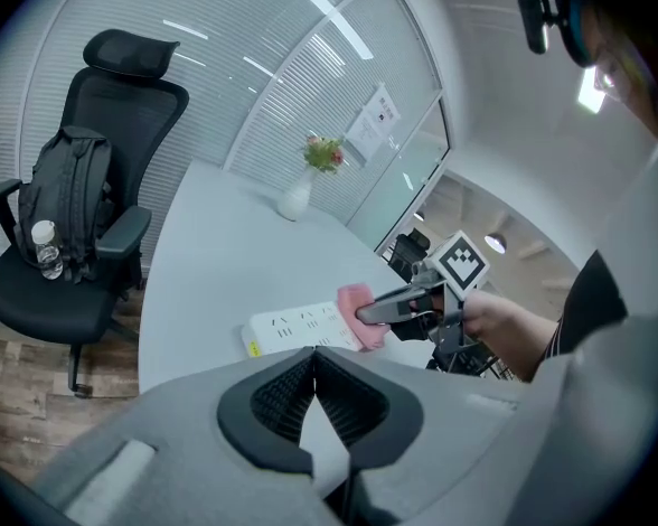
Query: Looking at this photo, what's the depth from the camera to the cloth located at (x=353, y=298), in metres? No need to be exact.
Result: 0.25 metres
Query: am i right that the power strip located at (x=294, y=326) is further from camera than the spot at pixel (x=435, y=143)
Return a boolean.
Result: false
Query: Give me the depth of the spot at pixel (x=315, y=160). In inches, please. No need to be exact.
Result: 20 inches
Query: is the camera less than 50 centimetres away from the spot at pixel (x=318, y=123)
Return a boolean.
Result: false
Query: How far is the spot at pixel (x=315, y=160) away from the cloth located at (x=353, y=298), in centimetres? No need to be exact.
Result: 46 centimetres
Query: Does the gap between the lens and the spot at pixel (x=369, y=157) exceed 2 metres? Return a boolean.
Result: false
